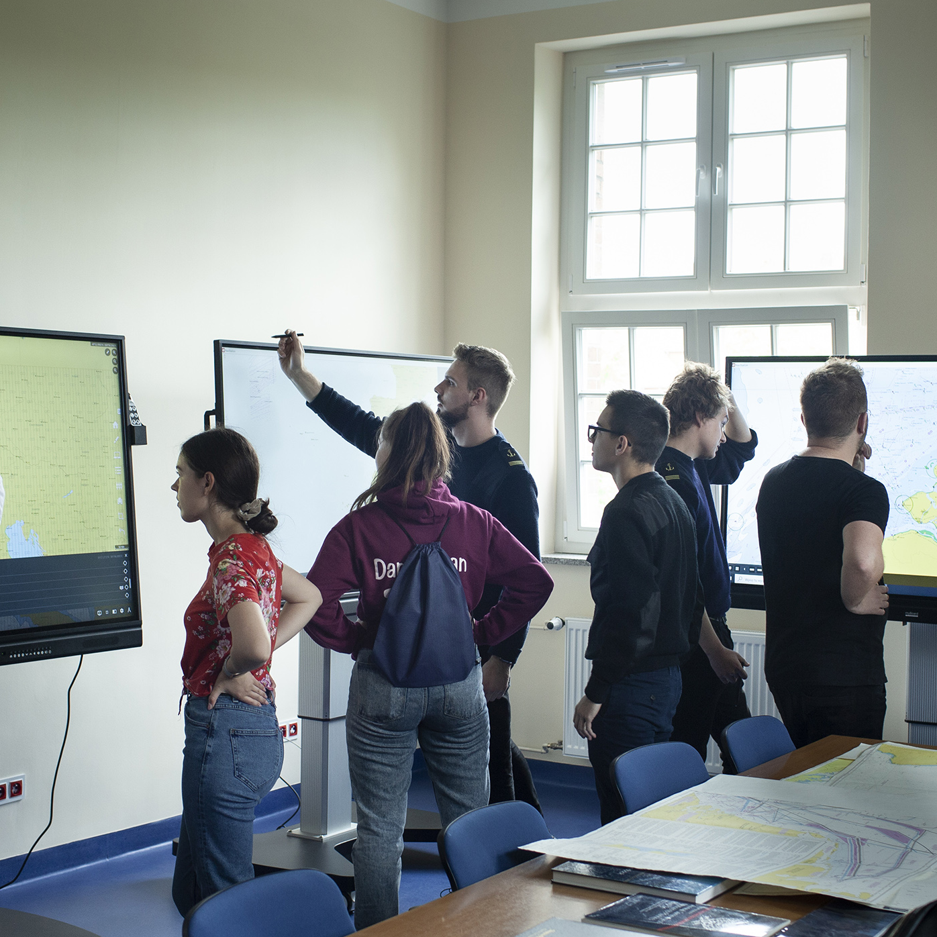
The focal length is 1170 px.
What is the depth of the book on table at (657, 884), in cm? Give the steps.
Opposite edges: (552, 870), (726, 891)
True size ≈ 25.7 cm
Apparent size = √((726 − 552)² + (891 − 870)²) = 175 px
Depth = focal length × true size / apparent size = 1170 × 25.7 / 175 = 171.8 cm
